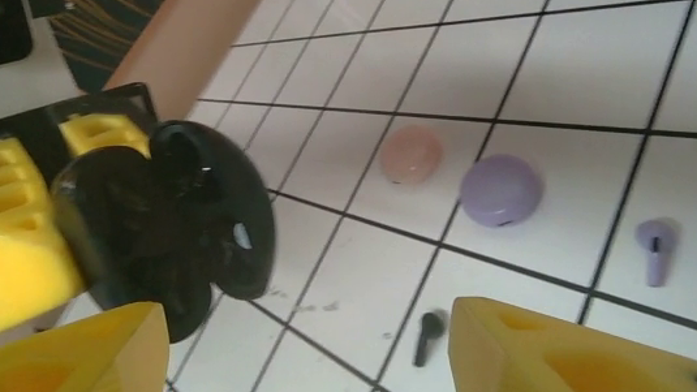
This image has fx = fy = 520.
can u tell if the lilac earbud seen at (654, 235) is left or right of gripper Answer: Right.
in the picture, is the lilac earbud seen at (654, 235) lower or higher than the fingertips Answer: Higher.
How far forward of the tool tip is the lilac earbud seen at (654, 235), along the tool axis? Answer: 13.7 cm.
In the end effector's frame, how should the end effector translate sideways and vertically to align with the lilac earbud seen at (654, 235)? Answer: 17.5 cm right, then 8.4 cm down.
